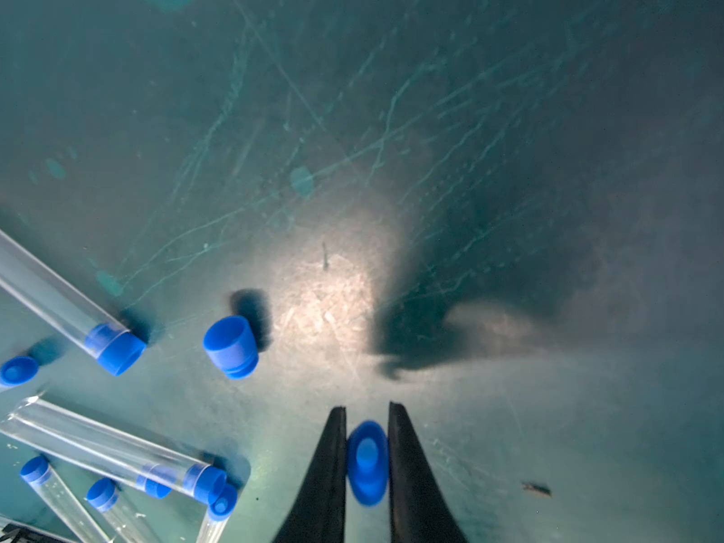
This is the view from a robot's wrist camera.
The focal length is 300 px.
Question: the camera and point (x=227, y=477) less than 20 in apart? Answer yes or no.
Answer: Yes.

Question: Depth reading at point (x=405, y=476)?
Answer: ~2.6 in.

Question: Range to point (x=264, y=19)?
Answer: ~2.6 in.

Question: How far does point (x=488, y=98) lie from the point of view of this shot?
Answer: ~2.5 in.

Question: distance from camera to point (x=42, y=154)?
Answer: ~4.2 in.

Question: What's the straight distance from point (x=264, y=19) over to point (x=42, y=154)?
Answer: ~4.0 in.

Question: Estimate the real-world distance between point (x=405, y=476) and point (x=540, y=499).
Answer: ~3.5 in.

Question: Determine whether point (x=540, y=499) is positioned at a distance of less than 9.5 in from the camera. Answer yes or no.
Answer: Yes.

